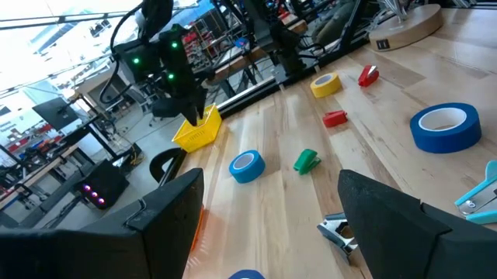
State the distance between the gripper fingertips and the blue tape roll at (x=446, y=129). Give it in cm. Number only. 26.4
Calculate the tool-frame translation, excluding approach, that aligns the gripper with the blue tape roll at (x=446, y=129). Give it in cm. 20.4 right and 2.5 down
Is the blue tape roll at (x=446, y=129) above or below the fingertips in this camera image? above
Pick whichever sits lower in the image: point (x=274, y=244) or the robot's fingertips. point (x=274, y=244)
